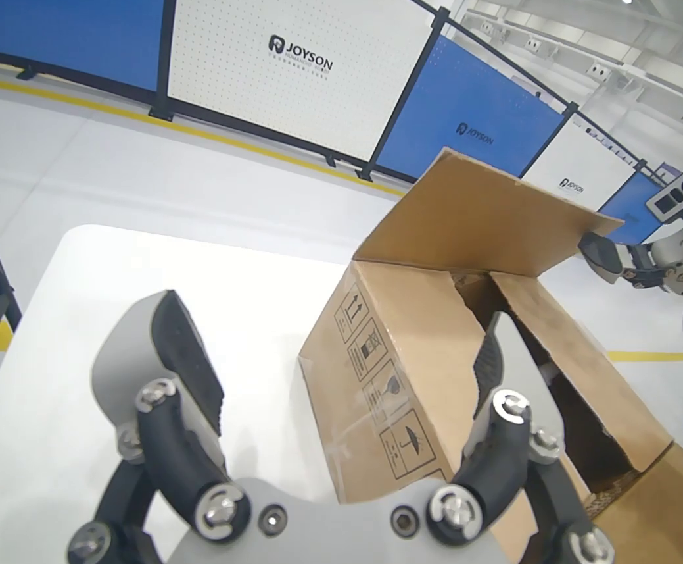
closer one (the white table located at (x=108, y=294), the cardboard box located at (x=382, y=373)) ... the cardboard box
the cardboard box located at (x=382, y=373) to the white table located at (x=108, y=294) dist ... 31 cm
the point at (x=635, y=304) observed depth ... 338 cm
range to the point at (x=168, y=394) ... 8 cm
